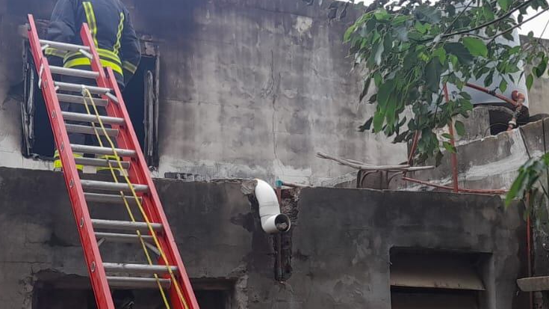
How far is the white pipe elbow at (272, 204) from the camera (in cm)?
523.4
